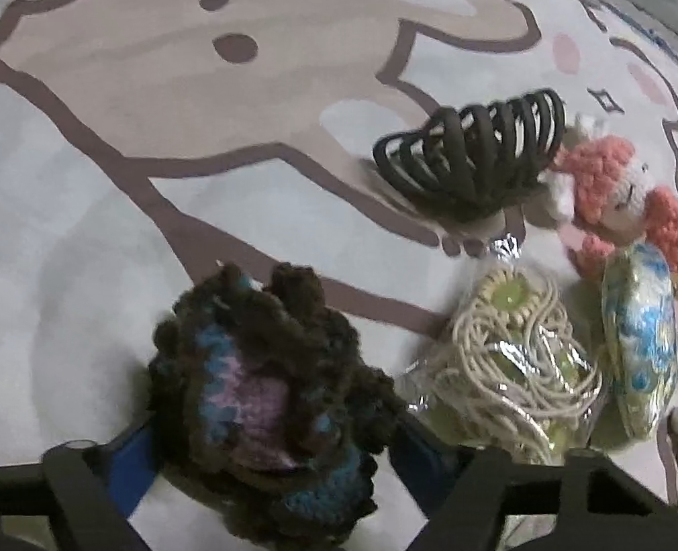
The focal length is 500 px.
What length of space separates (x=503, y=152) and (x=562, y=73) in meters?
0.188

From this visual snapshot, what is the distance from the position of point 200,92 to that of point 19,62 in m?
0.096

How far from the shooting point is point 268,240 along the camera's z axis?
7.91 inches

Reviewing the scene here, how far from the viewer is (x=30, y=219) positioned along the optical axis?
0.562 ft

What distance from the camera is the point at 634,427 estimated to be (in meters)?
0.187

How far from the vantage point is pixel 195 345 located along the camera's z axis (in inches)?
4.78

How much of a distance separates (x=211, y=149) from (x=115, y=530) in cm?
17.7

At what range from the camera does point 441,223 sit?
0.234 metres

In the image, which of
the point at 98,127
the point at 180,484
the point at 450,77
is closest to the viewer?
the point at 180,484

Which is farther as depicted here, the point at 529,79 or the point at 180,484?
the point at 529,79

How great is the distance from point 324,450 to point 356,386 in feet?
0.063

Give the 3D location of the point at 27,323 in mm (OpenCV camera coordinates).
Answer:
(-113, 17, 158)

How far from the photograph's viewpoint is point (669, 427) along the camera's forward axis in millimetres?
227

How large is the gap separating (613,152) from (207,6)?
243 millimetres

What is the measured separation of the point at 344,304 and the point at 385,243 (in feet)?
0.119

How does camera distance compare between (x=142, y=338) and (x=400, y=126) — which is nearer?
(x=142, y=338)

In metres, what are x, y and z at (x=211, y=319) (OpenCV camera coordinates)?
(-0.032, 0.011, 0.124)

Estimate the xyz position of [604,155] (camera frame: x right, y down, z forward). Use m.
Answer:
(0.148, -0.067, 0.244)

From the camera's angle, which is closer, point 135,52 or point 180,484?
point 180,484

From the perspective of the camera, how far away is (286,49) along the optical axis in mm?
258

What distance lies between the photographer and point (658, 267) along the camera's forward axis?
0.185 m

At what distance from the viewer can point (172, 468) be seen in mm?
151

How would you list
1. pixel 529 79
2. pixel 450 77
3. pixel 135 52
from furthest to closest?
1. pixel 529 79
2. pixel 450 77
3. pixel 135 52
